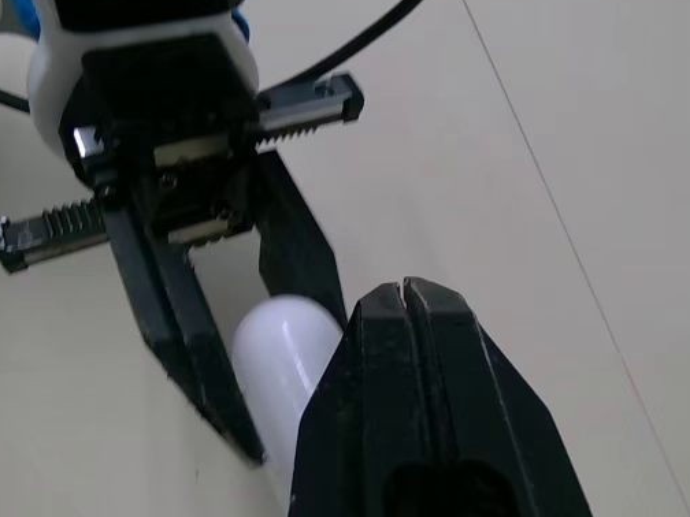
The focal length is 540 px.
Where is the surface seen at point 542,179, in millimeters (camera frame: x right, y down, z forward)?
(128, -51, 339)

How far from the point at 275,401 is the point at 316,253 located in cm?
5.2

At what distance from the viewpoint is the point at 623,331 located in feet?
0.94

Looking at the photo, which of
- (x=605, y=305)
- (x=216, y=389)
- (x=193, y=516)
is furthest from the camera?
(x=605, y=305)

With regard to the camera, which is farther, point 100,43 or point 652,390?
point 652,390

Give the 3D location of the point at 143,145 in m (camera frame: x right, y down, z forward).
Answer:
(-0.047, -0.026, 0.124)

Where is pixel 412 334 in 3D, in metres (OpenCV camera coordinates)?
(0.009, 0.010, 0.073)

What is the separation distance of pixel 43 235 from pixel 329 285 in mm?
75

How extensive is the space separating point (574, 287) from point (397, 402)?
0.877ft

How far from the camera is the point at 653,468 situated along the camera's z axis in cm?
25.2

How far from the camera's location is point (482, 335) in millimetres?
73

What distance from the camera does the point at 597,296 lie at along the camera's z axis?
29.9 cm

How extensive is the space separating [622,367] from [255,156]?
23.1cm

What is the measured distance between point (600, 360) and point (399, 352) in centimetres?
24.8

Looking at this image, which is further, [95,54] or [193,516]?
[193,516]

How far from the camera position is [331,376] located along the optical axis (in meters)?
0.07

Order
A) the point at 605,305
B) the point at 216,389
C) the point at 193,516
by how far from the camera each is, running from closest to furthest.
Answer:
the point at 216,389 < the point at 193,516 < the point at 605,305

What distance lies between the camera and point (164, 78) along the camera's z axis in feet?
0.43

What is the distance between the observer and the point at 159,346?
0.12 m

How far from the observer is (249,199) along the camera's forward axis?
15.3cm

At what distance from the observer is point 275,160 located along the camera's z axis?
5.94 inches

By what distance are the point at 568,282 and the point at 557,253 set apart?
1.9 centimetres

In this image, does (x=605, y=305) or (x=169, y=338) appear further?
(x=605, y=305)
